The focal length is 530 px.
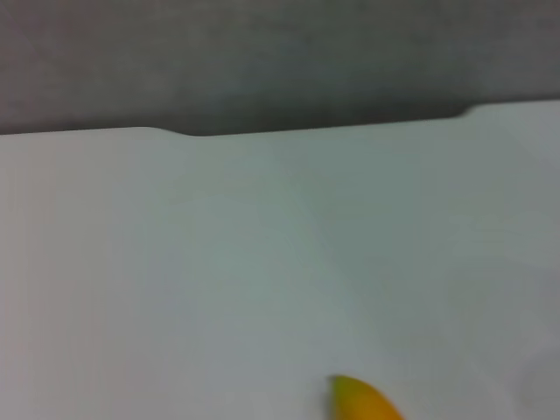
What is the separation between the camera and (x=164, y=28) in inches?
19.40

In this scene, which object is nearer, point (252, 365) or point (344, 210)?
point (252, 365)

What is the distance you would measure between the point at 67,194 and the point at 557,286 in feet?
1.355

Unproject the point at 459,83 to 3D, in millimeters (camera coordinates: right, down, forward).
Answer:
(220, -153, 638)

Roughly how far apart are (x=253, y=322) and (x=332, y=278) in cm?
7.8

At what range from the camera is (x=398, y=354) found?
371mm

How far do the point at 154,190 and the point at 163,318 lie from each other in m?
0.139

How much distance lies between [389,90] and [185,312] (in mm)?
378

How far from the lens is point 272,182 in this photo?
499 millimetres

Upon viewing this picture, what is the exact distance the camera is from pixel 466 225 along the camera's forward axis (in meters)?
0.488

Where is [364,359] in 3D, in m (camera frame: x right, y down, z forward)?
(0.061, 0.100, 0.365)

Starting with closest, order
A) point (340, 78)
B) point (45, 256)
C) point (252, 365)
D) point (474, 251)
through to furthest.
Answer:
point (252, 365) → point (45, 256) → point (474, 251) → point (340, 78)

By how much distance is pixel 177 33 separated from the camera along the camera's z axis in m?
0.499

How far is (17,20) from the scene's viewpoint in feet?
1.456

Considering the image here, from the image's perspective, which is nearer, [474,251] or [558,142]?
[474,251]

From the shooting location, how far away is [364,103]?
24.49 inches

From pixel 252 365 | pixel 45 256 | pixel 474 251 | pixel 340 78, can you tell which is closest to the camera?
pixel 252 365

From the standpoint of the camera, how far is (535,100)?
688 mm

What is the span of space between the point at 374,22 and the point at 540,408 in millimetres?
388

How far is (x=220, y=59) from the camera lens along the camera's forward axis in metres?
0.531

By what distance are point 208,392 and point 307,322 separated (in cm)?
8.8

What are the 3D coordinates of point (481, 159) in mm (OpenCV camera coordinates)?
(222, -56, 575)
